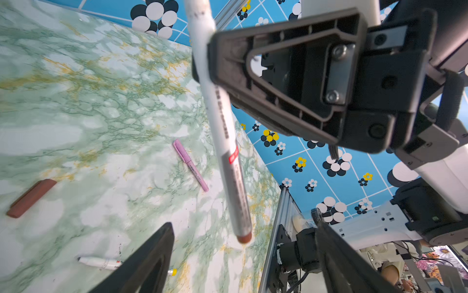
[request] If a depth image from this camera shows near things brighter, would the pink pen at x=179, y=149 appear darker than the white pen at x=202, y=26?
[reply] yes
[request] With +z pointing forward from the camera, does the pink pen at x=179, y=149 have the lesser z coordinate compared with the white pen at x=202, y=26?
[reply] no
[request] Fill the blank with right or left so the sentence is incorrect for the camera view: 'The gripper is not to the ___ of the pink pen at x=179, y=149.'
[reply] right
[request] Suppose the pink pen at x=179, y=149 were carried across to the other side of the gripper. Would the gripper then be to the left of it, as the camera sees it?
[reply] yes
